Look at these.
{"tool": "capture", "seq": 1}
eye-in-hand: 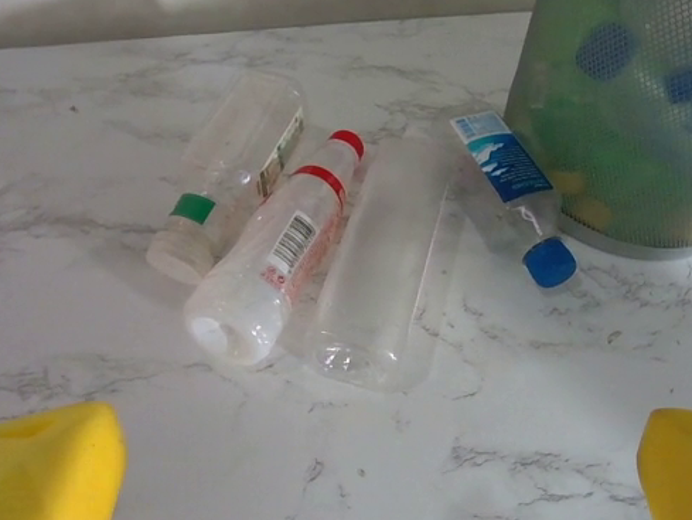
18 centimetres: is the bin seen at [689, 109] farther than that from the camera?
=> Yep
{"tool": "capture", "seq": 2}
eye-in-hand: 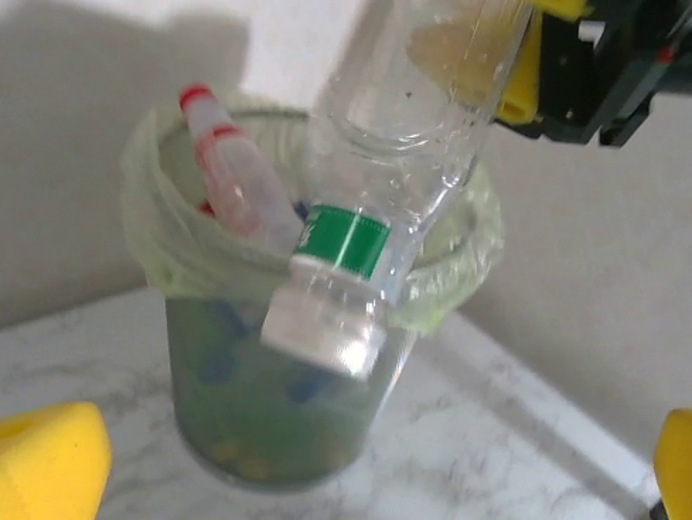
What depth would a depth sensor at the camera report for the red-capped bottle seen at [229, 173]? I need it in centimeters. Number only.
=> 40.5
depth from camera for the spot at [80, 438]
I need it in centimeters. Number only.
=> 8.9
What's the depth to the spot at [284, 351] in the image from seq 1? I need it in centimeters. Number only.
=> 35.9
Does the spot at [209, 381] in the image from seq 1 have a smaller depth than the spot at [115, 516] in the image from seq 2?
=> Yep
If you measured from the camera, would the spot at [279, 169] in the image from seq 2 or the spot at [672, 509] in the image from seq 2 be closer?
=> spot at [672, 509] in the image from seq 2
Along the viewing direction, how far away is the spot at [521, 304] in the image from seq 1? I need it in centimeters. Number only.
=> 39.0
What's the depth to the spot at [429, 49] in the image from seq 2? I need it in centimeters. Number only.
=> 22.6
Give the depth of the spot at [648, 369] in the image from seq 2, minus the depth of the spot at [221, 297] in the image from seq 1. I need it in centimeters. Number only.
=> 36.4
